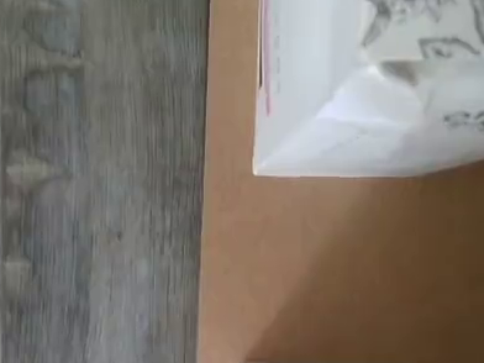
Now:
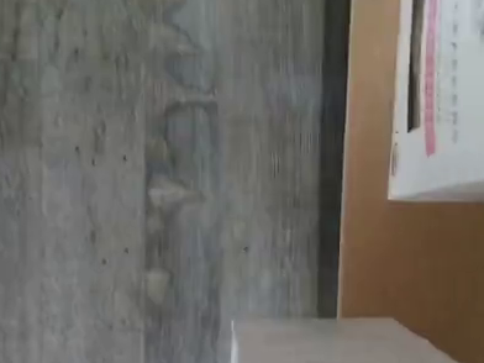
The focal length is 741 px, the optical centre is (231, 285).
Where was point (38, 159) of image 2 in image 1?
out of view
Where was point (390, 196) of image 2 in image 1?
[256, 170]
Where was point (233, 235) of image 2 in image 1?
[105, 218]
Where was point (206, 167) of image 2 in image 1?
[73, 140]
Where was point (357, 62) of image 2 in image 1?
[217, 12]
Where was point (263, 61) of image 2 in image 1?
[137, 21]
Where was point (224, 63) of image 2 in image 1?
[91, 23]
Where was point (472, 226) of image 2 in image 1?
[351, 204]
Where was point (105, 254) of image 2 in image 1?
out of view
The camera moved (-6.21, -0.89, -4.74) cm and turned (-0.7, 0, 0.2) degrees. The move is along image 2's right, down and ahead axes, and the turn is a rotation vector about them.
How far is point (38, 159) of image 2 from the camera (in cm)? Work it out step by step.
Same point in image 1: out of view, so can't triangulate
Estimated depth ≈ 39.2 cm
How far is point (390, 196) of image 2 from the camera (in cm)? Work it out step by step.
Same point in image 1: (256, 170)
Lens distortion: small
Corrected for the turn = (256, 170) rotated by (0.7, 0, -0.2) degrees = (256, 161)
Disparity in x = 256 - 390 = -134 px
Pixels from centre = 256 - 231 = 25 px
Depth = (focal length * move right - pixels from centre * move ahead) / disparity = (741 * (-6.21) - 25 * (-4.74)) / (-134) = (-4601.61 - (-118.5)) / (-134) = -4483.11 / (-134) = 33.5 cm
